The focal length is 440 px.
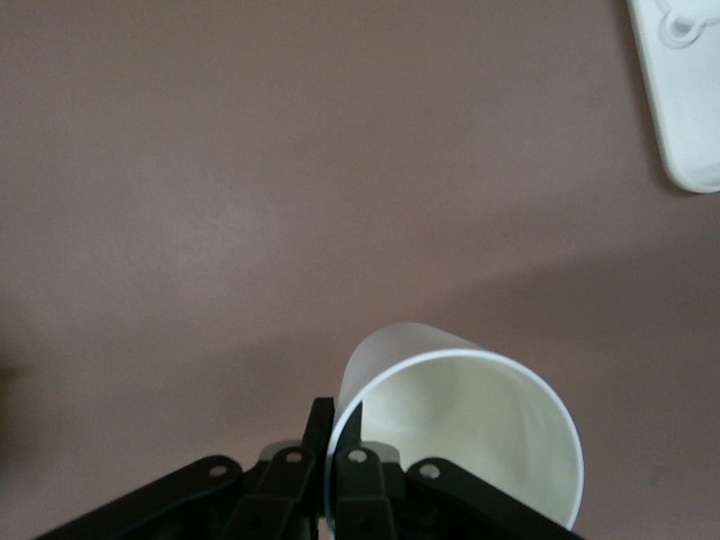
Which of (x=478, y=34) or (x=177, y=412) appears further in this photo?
(x=177, y=412)

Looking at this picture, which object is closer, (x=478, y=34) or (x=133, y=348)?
(x=478, y=34)

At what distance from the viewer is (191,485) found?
10.4 cm

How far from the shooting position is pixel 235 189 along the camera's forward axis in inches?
14.61

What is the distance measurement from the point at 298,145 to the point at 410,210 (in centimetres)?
10.8

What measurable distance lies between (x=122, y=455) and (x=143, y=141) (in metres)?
0.287

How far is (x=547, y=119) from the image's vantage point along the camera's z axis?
355mm

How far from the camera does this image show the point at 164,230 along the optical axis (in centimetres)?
37.7

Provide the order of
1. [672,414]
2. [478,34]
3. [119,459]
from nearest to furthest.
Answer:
[478,34] → [672,414] → [119,459]

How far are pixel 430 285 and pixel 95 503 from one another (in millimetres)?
378

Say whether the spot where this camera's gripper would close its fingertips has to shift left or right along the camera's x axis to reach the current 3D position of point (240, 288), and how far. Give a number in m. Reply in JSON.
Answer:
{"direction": "left", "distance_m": 0.098}

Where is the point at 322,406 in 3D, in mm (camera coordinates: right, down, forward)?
(-15, 47, 154)

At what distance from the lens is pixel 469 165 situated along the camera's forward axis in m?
0.362

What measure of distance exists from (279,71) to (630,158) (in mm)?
298

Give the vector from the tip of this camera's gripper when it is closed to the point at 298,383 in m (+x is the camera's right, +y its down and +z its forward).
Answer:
(-0.048, 0.034, 0.225)

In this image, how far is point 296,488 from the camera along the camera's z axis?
10.2 cm

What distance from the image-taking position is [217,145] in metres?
0.367

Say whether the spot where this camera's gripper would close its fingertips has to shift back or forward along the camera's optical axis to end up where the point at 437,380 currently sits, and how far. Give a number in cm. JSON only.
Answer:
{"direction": "forward", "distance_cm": 5.1}

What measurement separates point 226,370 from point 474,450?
25.8cm

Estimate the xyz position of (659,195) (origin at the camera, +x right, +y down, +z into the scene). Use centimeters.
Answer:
(24.6, -6.6, 35.8)

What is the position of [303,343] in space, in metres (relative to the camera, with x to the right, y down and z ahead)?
(-0.053, 0.061, 0.385)

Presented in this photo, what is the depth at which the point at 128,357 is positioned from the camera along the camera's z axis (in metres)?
0.393

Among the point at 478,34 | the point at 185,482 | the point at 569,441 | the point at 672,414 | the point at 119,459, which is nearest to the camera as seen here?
the point at 185,482

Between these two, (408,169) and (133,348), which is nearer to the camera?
(408,169)

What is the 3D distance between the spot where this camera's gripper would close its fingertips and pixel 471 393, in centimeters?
7.6

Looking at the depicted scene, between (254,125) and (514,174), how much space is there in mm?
221

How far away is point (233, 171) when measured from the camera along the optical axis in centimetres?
36.9
